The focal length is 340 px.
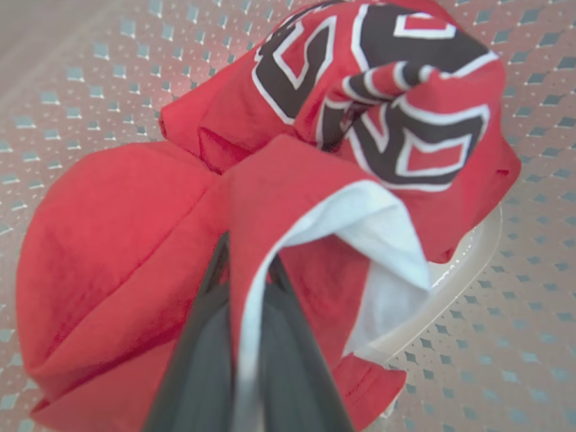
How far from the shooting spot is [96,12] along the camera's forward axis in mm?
109

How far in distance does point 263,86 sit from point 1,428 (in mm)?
169

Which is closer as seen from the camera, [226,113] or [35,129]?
[35,129]

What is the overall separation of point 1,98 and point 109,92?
0.045 metres

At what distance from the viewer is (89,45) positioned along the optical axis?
0.383 feet

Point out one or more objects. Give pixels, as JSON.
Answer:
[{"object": "clothing", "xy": [115, 254]}]

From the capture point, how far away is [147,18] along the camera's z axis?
127 mm

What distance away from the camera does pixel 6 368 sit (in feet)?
0.424

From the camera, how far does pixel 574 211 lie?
17.2cm

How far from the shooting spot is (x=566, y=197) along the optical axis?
6.90 inches

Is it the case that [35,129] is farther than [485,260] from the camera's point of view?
No

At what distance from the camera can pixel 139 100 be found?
0.160m

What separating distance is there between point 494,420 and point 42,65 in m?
0.217

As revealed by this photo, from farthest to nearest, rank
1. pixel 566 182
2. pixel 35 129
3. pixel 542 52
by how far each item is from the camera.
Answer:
pixel 566 182 → pixel 542 52 → pixel 35 129

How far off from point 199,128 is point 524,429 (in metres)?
0.185

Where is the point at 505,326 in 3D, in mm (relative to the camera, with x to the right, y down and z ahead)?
(105, 53, 172)

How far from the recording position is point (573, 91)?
153 mm

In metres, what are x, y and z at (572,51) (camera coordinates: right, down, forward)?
(0.115, -0.066, 0.142)
